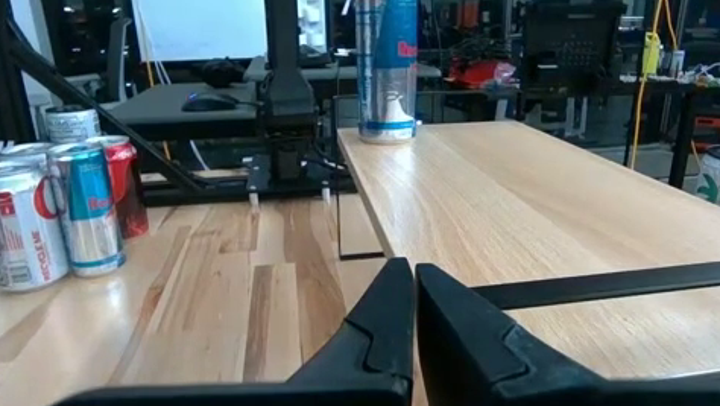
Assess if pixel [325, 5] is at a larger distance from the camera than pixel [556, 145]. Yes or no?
Yes
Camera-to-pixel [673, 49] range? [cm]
About 279.3 cm
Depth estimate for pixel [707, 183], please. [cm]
About 35.1 cm
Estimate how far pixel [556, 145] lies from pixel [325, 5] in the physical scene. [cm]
About 286.7 cm
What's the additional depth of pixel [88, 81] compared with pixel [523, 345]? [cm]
About 309.2 cm
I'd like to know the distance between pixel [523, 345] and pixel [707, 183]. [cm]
About 37.0 cm
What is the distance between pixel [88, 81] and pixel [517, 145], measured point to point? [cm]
About 337.7 cm
